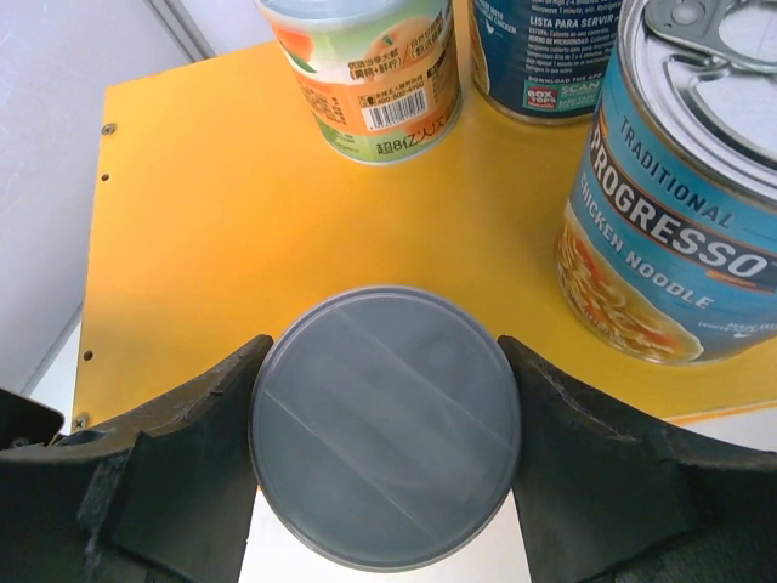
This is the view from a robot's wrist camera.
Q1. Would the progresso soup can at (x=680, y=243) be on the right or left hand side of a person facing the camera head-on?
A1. Left.

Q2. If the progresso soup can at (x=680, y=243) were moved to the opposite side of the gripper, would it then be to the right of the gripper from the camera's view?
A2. No.

